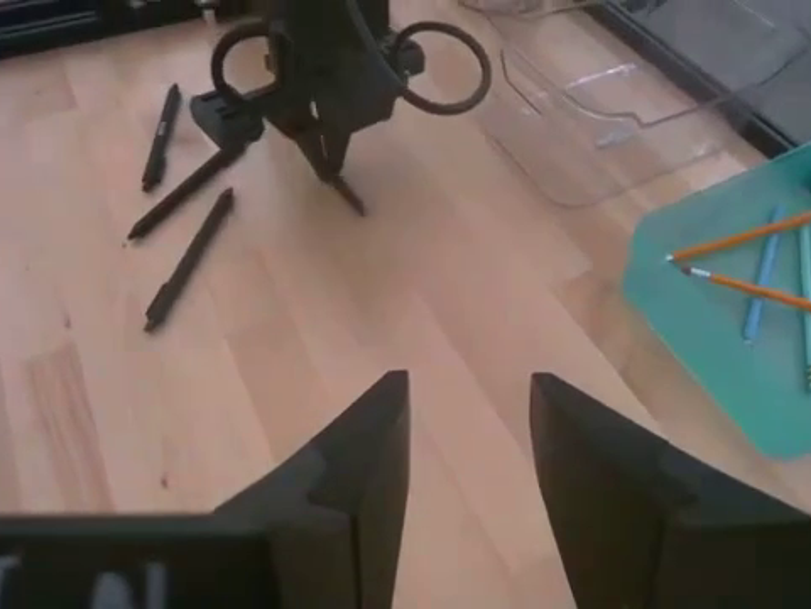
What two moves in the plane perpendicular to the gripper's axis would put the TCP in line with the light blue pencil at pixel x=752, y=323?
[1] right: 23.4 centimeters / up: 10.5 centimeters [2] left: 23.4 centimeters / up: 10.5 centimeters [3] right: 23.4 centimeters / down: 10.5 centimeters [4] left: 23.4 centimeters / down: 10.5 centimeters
[3]
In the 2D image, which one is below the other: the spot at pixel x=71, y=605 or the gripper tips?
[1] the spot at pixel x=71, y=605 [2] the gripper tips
[1]
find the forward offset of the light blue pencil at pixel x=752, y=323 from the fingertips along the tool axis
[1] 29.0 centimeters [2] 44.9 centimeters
[1]
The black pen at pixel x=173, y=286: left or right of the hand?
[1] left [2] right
[1]
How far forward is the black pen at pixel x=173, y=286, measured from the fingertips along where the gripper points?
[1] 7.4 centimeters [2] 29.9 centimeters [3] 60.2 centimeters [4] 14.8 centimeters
[2]
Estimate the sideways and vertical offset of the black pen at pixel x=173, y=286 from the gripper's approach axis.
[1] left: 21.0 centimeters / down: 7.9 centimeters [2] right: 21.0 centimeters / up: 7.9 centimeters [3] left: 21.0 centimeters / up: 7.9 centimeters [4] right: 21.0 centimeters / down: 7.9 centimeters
[1]
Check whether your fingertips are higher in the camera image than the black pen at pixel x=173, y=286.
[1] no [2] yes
[1]
